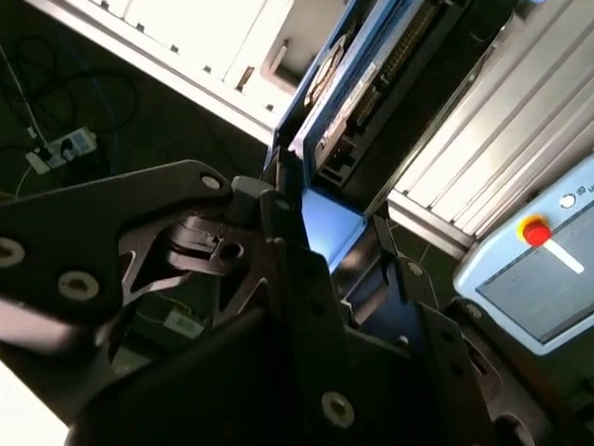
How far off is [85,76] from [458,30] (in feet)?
4.57

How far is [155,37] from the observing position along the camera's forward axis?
0.46 m

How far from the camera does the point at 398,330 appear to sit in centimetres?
10.4

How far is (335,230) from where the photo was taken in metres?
0.14

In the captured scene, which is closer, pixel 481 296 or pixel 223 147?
pixel 481 296

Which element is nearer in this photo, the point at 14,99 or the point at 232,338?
the point at 232,338

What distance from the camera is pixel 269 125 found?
1.675 ft

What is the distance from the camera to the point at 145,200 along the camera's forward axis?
9.2 cm

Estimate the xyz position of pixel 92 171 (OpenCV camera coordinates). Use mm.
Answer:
(-667, -167, 1408)

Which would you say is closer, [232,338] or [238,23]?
[232,338]

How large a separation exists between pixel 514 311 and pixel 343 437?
2.047 ft

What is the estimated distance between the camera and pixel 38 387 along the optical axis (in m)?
0.06

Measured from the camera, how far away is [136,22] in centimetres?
45.2

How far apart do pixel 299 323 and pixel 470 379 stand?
38 mm

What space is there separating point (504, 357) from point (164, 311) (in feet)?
5.75

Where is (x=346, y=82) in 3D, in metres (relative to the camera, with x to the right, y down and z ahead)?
(0.016, -0.046, 0.142)

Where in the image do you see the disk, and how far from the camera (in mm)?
(355, 85), 135 mm

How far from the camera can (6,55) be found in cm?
124.7
